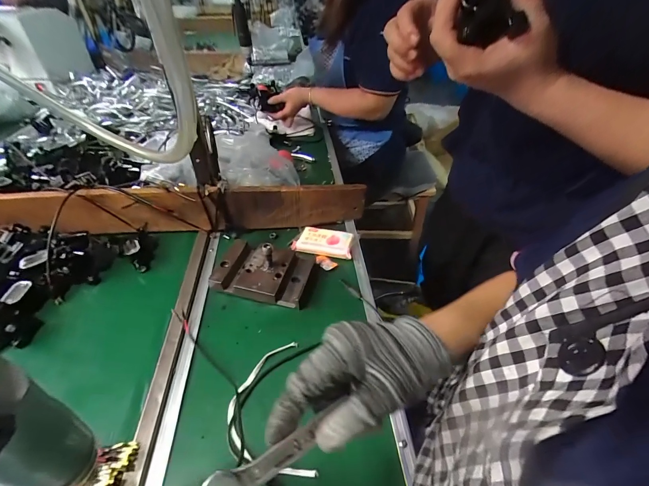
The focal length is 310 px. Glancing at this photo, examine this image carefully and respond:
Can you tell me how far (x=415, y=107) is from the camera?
1.366m

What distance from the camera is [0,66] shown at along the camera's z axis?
0.918 m

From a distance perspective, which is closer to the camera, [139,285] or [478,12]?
[478,12]

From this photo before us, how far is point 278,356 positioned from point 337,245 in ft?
0.706

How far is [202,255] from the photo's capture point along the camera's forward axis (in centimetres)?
56.0

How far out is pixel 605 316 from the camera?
176 mm

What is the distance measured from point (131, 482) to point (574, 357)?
40.4cm

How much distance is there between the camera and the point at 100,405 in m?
0.432

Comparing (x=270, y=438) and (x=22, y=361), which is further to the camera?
(x=22, y=361)

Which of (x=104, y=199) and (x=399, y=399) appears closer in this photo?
(x=399, y=399)

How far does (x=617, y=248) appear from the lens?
0.183 meters

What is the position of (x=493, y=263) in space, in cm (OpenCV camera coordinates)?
(29.4, 3.6, 54.4)

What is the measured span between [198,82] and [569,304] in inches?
50.18

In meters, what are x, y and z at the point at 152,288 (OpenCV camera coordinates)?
(-0.299, 0.079, 0.547)

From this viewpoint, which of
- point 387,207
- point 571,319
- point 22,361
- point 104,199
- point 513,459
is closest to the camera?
point 513,459

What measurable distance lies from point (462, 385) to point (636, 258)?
137 millimetres

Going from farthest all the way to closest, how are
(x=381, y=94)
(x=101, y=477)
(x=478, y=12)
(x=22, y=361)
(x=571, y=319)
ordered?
(x=381, y=94)
(x=22, y=361)
(x=101, y=477)
(x=478, y=12)
(x=571, y=319)

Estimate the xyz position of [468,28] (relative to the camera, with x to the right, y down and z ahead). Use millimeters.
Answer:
(108, -161, 236)

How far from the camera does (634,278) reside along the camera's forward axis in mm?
168

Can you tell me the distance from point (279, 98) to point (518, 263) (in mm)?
738

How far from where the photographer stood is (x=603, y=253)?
189mm

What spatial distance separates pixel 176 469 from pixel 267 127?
859 mm

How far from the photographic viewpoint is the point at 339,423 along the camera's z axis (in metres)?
0.198
